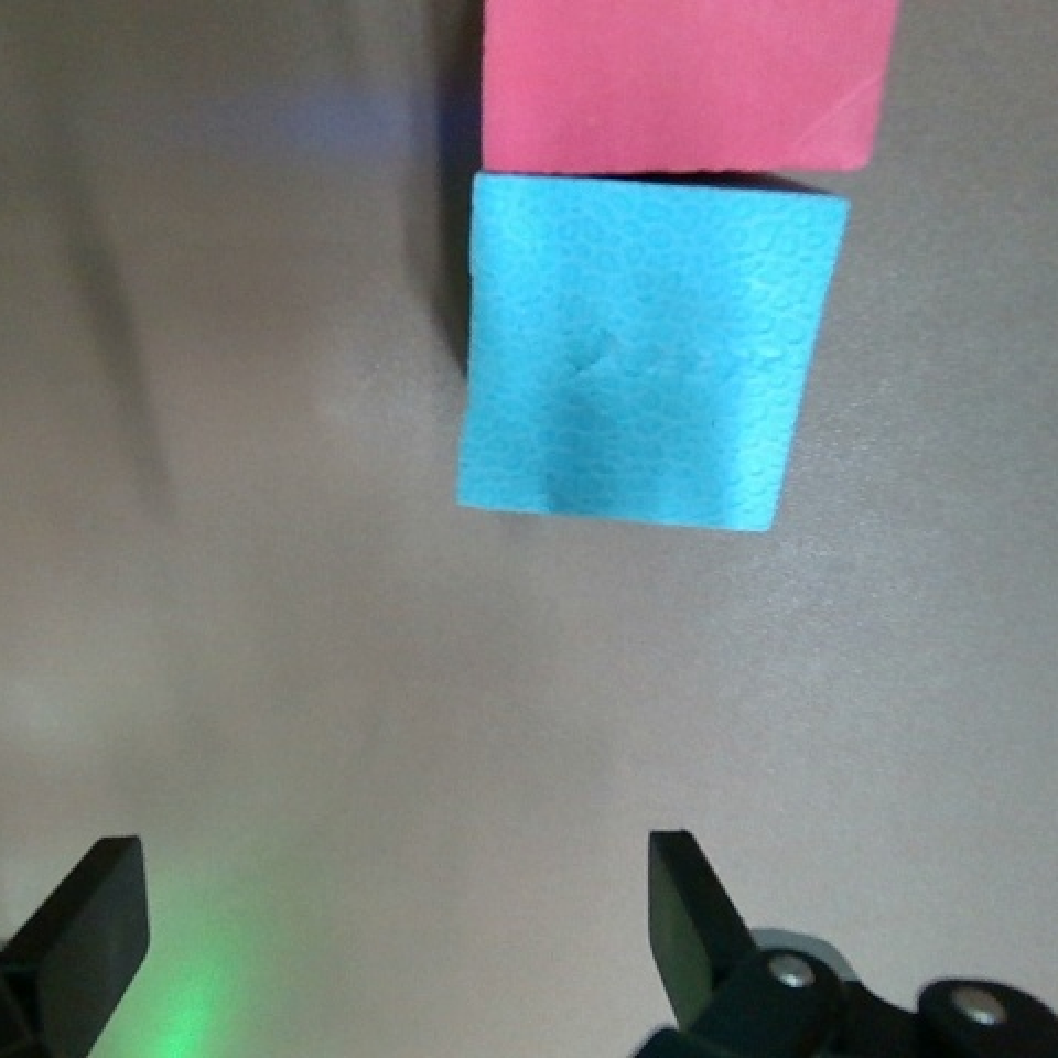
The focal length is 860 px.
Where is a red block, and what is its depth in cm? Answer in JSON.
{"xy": [686, 84], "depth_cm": 12.5}
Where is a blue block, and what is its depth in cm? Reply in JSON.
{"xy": [655, 349], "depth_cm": 14.3}
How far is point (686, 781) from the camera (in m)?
0.26
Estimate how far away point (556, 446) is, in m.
0.15
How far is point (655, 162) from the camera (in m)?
0.13
